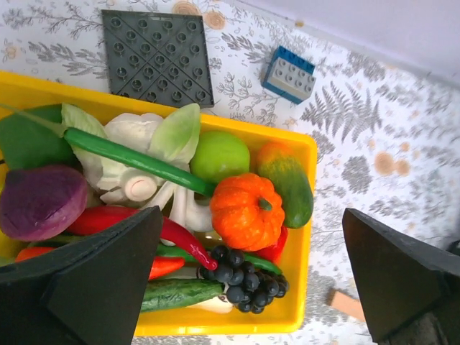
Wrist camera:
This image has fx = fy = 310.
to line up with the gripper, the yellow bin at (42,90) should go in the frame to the right.
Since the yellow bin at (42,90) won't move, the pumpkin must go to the left in the image to meet it.
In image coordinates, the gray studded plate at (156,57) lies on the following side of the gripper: left.
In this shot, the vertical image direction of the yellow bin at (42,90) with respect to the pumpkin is up.
